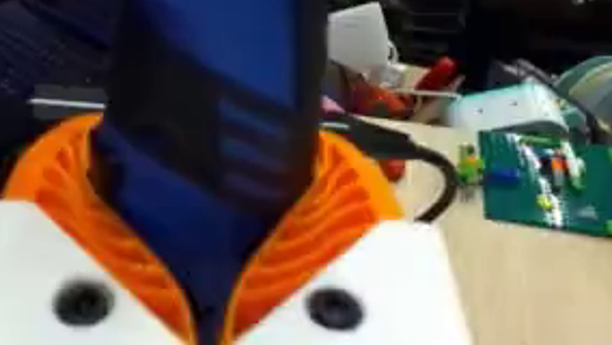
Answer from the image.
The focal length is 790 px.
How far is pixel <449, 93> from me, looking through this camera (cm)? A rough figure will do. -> 113 cm
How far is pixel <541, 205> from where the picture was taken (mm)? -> 793 mm
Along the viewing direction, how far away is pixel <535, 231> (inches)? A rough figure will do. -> 30 in
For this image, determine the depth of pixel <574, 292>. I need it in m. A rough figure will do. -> 0.70 m
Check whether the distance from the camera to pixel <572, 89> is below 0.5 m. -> no
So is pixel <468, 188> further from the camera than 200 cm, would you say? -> no
